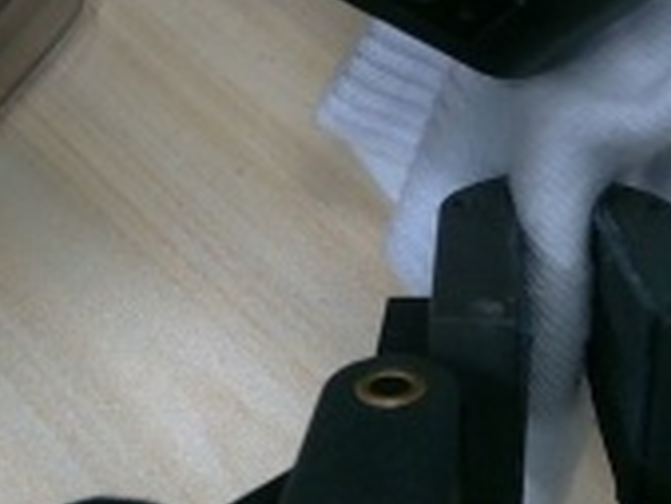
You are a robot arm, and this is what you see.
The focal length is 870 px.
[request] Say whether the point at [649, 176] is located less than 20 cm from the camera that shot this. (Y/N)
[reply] Y
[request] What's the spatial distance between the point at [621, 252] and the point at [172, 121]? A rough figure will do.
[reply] About 10 cm
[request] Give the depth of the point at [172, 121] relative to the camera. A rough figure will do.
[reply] About 16 cm
